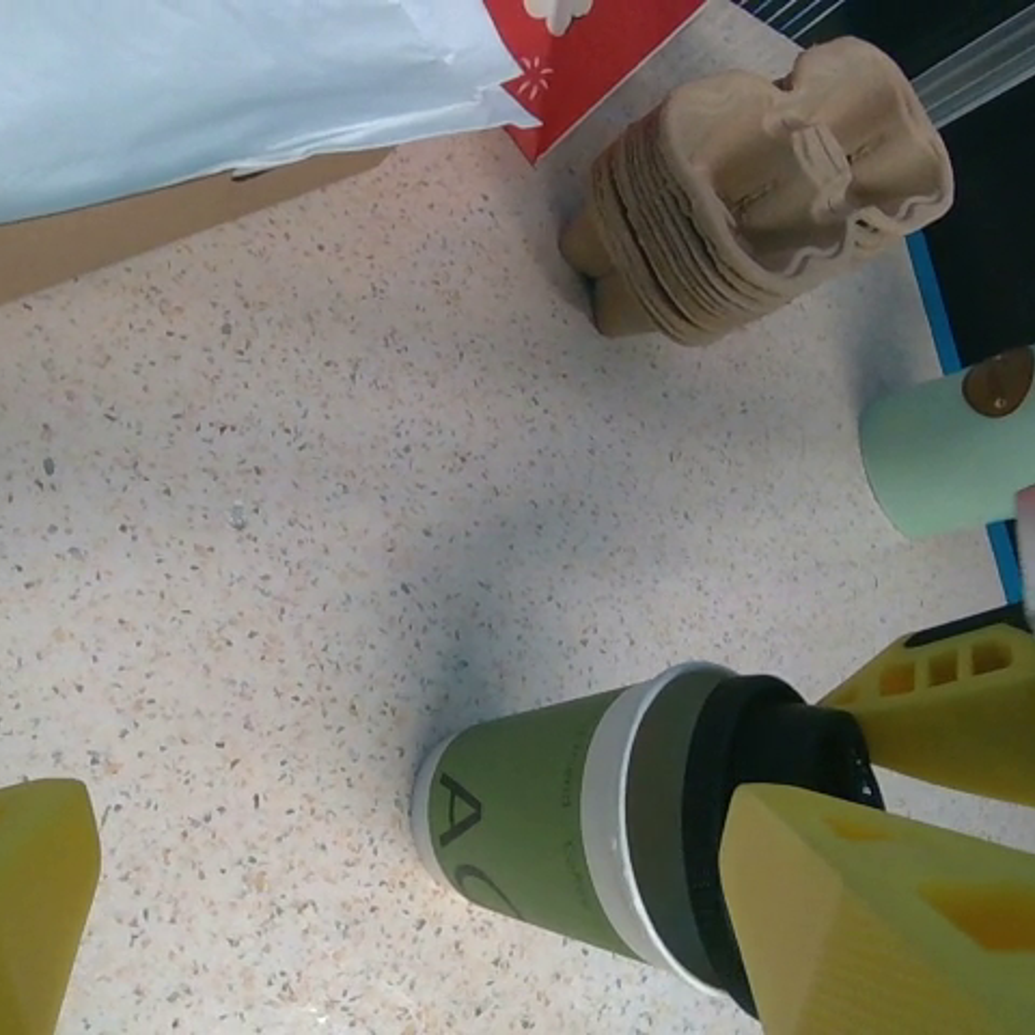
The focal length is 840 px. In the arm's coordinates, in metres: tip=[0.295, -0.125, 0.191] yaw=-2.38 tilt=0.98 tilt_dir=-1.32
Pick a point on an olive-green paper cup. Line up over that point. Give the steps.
Olive-green paper cup: pixel (570, 831)
Spot straight below the gripper: (31, 813)
Offset right in the image ≈ 0.118 m
Offset up in the image ≈ -0.004 m
Image right, in the arm's axes = (cos(yaw), sin(yaw)) = (cos(-2.38), sin(-2.38)) = (-0.724, -0.690)
Image up, in the arm's axes = (-sin(yaw), cos(yaw)) = (0.690, -0.724)
Move = offset right · image right + offset up · image up = 0.118 · (-0.724, -0.690) + (-0.004) · (0.690, -0.724) = (-0.088, -0.079) m
Goal = tip + move = (0.295, -0.125) + (-0.088, -0.079) = (0.207, -0.204) m
Length of the move = √((-0.088)² + (-0.079)²) = 0.118 m
Lined up before moving (within 0.02 m)? 0.118 ≥ 0.02, so no
